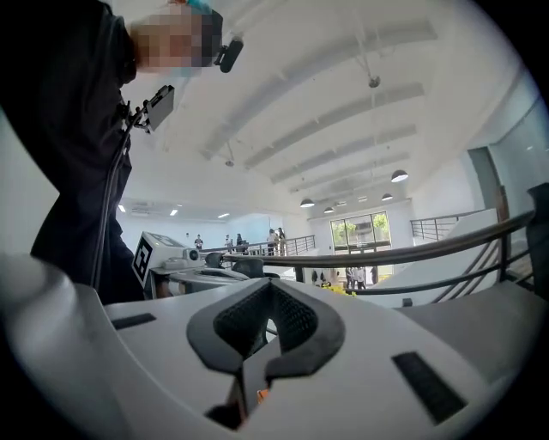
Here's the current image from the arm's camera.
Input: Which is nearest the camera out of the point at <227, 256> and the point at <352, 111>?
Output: The point at <227, 256>.
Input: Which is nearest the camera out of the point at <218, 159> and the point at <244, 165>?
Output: The point at <218, 159>.
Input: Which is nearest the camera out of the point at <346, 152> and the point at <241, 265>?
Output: The point at <241, 265>.
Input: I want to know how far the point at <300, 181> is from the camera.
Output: Roughly 17.3 ft.
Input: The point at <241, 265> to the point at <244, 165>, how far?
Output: Roughly 12.7 ft.
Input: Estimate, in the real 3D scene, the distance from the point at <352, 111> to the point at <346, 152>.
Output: Roughly 4.8 ft.
